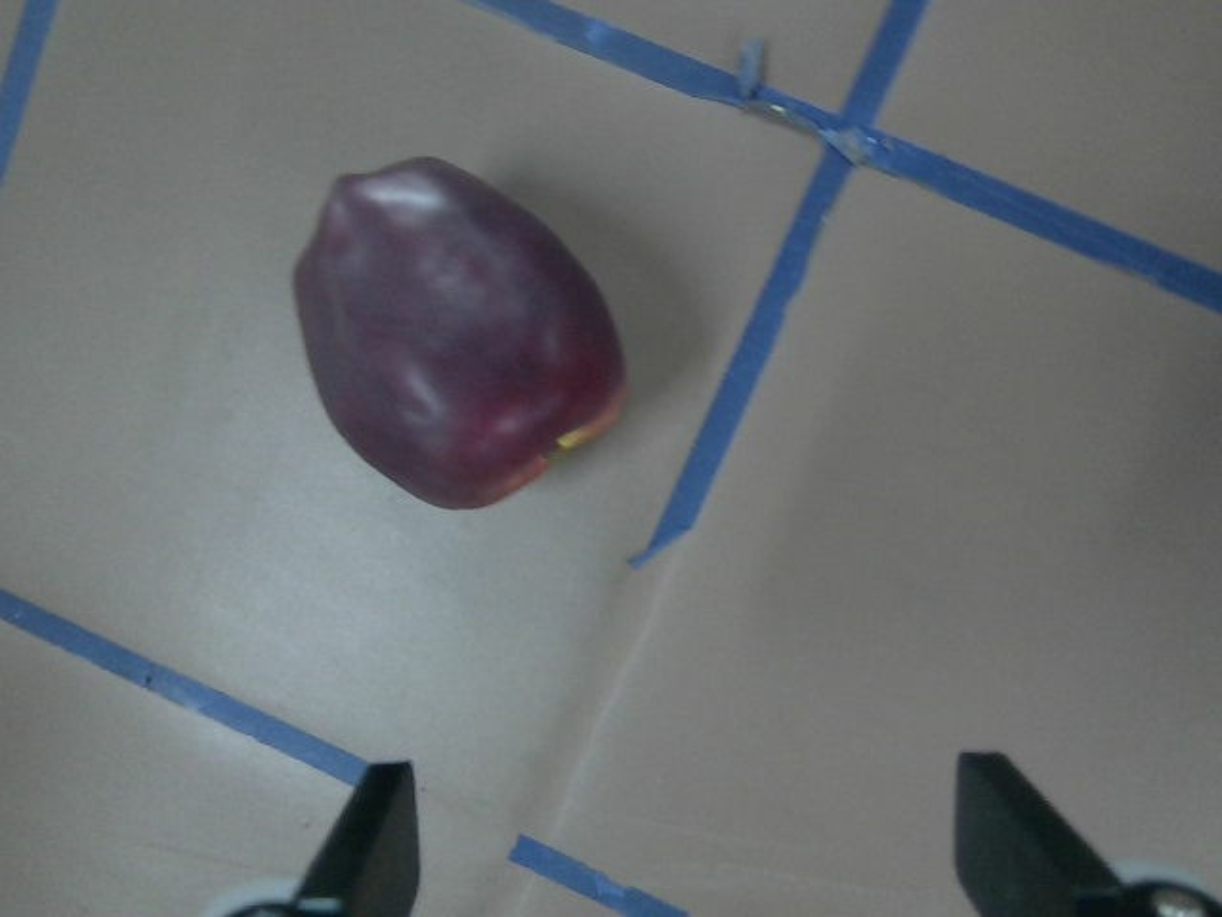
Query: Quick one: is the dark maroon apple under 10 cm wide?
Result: yes
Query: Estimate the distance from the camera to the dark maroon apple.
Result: The distance from the camera to the dark maroon apple is 22.3 cm.
